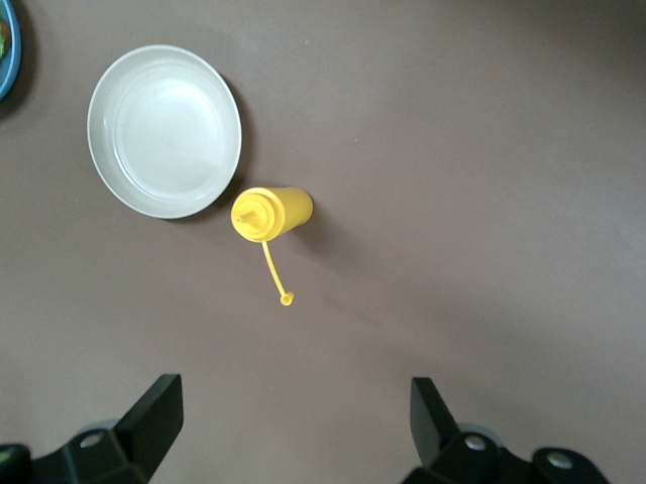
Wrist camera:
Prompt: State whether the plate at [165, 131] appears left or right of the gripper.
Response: left

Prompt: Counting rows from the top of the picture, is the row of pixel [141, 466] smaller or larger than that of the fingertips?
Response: Larger

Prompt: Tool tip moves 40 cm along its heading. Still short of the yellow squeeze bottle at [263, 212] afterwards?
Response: No

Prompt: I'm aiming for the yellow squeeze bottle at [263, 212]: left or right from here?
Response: left

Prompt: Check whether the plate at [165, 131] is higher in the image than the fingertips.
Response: Yes

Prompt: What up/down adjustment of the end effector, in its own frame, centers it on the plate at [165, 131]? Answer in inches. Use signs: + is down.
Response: -6.3

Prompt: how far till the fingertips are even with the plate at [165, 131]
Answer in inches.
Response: 13.3

